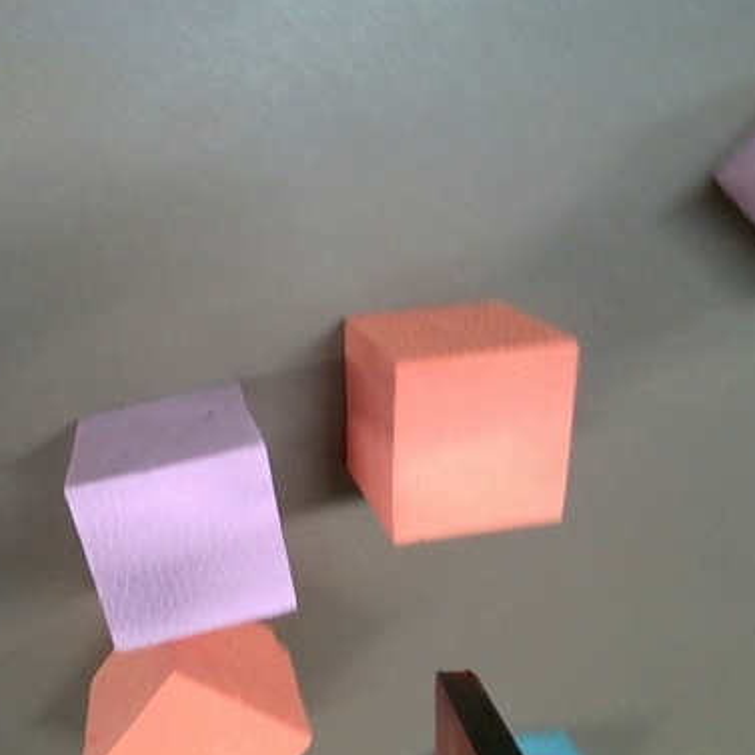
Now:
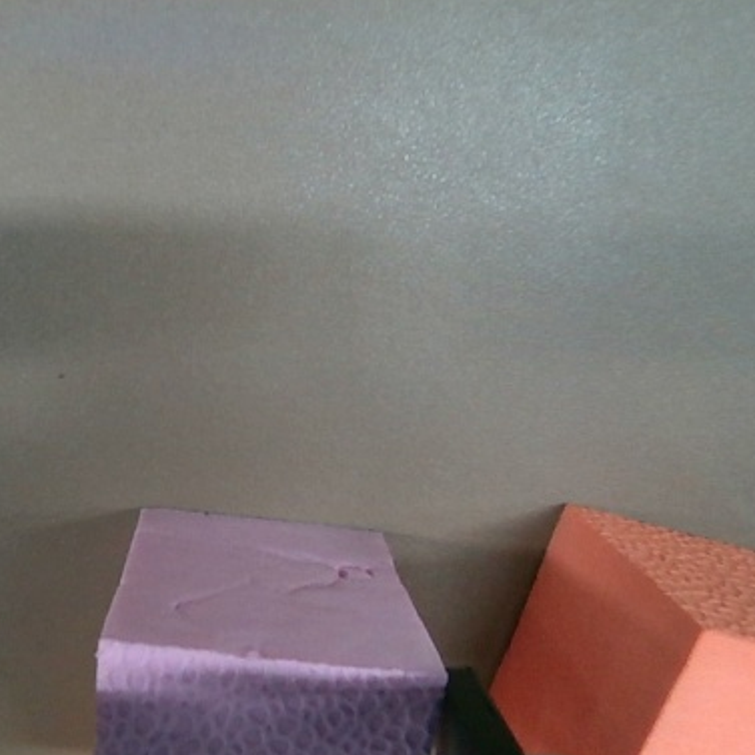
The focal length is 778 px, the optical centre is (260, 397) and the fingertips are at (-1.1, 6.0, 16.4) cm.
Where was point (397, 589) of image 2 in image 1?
[242, 410]
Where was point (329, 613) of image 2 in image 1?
[197, 435]
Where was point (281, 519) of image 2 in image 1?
[169, 395]
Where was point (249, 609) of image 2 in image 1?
[150, 448]
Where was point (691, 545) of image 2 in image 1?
[426, 313]
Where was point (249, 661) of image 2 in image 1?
[151, 472]
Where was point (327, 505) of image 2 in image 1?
[192, 375]
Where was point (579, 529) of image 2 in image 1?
[351, 331]
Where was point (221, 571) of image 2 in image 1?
[133, 435]
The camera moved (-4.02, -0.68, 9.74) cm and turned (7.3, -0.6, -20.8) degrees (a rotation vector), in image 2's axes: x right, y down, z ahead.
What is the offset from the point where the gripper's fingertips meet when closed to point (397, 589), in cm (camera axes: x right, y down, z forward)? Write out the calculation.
In image 1: (242, 410)
Lens distortion: small
Without the rotation = (242, 410) rotated by (-7.3, 0.6, 20.8) degrees = (228, 502)
Parallax in x = 228 - 397 = -169 px
Pixels from centre = 228 - 260 = -32 px
Depth = (focal length * move right - pixels from centre * move ahead) / parallax = (778 * (-4.02) - (-32) * 9.74) / (-169) = (-3127.56 - (-311.68)) / (-169) = -2815.88 / (-169) = 16.7 cm
Right of the camera = (x - centre x) * depth / focal length = (397 - 260) * 16.7 / 778 = 2.9 cm
Down from the camera = (y - centre y) * depth / focal length = (589 - 397) * 16.7 / 778 = 4.1 cm
From the fingertips = (right, down, depth) - fingertips = (2.9, 4.1, 16.7) - (-1.1, 6.0, 16.4) = (4.0, -1.9, 0.3) cm
If I closed now, would that point be between the fingertips? maybe
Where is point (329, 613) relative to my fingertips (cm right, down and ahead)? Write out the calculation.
In image 1: (197, 435)
Lens distortion: small
Without the rotation = (197, 435) rotated by (-7.3, 0.6, 20.8) degrees = (177, 509)
Parallax in x = 177 - 329 = -152 px
Pixels from centre = 177 - 260 = -83 px
Depth = (focal length * move right - pixels from centre * move ahead) / parallax = (778 * (-4.02) - (-83) * 9.74) / (-152) = (-3127.56 - (-808.42)) / (-152) = -2319.14 / (-152) = 15.3 cm
Right of the camera = (x - centre x) * depth / focal length = (329 - 260) * 15.3 / 778 = 1.4 cm
Down from the camera = (y - centre y) * depth / focal length = (613 - 397) * 15.3 / 778 = 4.2 cm
From the fingertips = (right, down, depth) - fingertips = (1.4, 4.2, 15.3) - (-1.1, 6.0, 16.4) = (2.5, -1.8, -1.1) cm
If I closed now, would that point be between the fingertips? maybe
